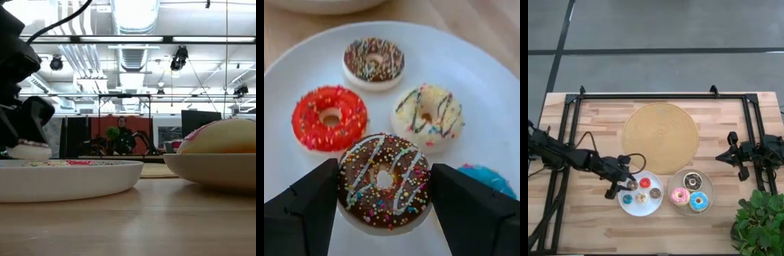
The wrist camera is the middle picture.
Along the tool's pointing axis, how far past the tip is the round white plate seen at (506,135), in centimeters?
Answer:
4.5 cm
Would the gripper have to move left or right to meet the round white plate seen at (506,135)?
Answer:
right
